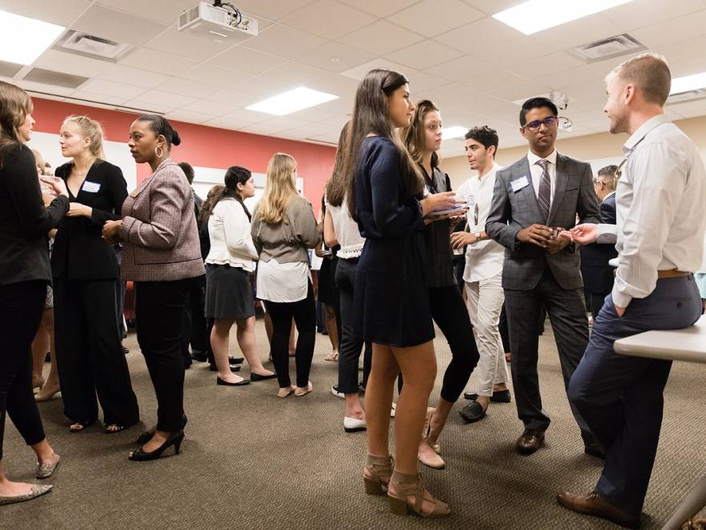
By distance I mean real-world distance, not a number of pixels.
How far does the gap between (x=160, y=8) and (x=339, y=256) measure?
2.84 m

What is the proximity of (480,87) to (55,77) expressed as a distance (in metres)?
4.98

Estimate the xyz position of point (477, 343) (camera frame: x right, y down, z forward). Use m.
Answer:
(0.74, 0.46, 3.00)

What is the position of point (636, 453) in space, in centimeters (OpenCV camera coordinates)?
(92, 61, 165)

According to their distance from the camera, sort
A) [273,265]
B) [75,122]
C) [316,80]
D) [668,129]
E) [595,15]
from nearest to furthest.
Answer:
[668,129] < [75,122] < [273,265] < [595,15] < [316,80]

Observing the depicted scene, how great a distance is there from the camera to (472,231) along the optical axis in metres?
3.07

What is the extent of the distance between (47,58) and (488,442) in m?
5.43

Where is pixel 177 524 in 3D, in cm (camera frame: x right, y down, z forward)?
(-60, 89, 173)

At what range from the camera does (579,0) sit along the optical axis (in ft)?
13.2

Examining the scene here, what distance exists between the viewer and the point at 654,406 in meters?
1.66

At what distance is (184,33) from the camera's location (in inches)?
177

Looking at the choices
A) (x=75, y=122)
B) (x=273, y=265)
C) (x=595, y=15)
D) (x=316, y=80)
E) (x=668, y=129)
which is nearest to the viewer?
(x=668, y=129)

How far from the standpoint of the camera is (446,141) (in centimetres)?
955

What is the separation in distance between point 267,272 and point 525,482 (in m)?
1.80

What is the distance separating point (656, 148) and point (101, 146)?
8.01ft

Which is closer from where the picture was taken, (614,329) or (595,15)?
(614,329)

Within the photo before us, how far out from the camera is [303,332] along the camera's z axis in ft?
10.3

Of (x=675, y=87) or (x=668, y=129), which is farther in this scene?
(x=675, y=87)

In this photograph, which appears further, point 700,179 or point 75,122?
point 75,122

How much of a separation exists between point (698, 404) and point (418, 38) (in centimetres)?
366

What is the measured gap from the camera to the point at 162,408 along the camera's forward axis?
225cm

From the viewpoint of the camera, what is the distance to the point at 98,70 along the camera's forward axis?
17.9ft

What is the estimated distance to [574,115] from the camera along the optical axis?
7.85 m
